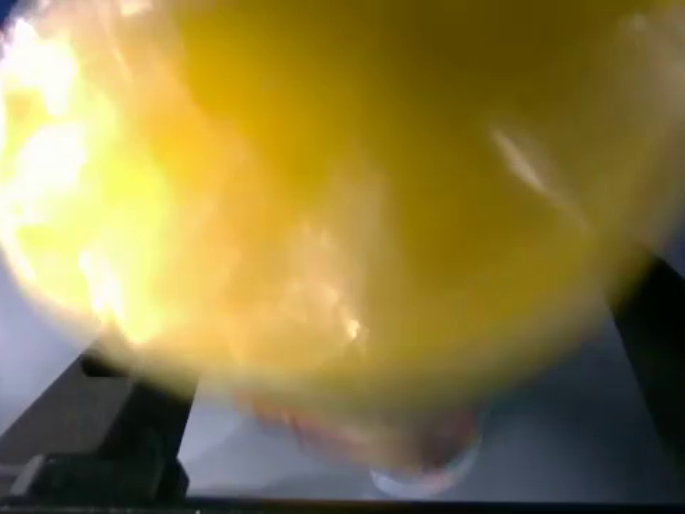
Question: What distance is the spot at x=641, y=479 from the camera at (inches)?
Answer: About 7.8 in

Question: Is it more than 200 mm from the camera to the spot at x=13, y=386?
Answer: Yes

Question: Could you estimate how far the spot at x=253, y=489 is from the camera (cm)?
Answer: About 22.3 cm

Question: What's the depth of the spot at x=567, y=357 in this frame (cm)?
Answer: About 22.8 cm

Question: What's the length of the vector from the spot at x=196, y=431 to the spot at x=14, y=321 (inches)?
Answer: About 5.6 in

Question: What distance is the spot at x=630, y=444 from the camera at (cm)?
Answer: About 20.5 cm

